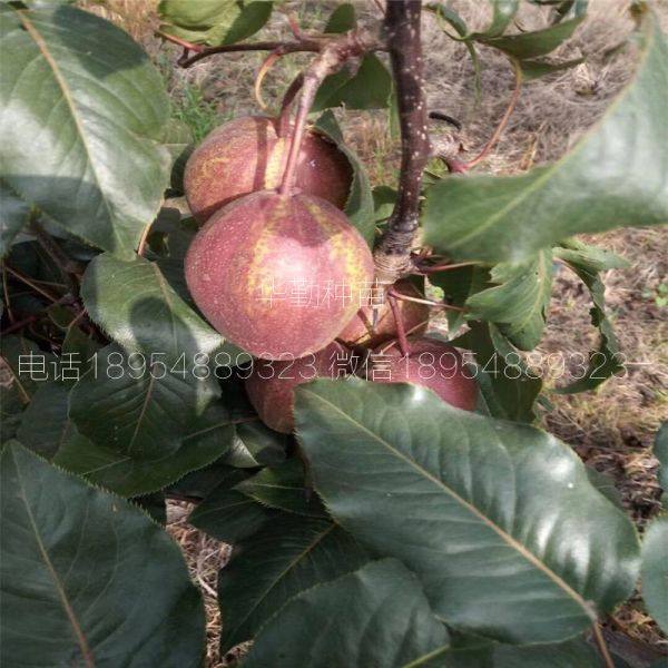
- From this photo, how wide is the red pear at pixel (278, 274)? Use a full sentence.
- A grasp on the red pear at pixel (278, 274) requires a jaw opening of about 0.07 m.
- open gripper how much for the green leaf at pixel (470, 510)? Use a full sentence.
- The green leaf at pixel (470, 510) measures 0.07 m across.
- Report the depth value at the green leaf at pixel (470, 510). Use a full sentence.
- From where the picture was taken, the green leaf at pixel (470, 510) is about 0.37 m away.
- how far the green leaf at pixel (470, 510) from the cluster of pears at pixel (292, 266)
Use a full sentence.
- The cluster of pears at pixel (292, 266) lies at a distance from the green leaf at pixel (470, 510) of about 0.11 m.
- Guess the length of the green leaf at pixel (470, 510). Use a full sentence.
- The estimate for the length of the green leaf at pixel (470, 510) is 0.13 m.
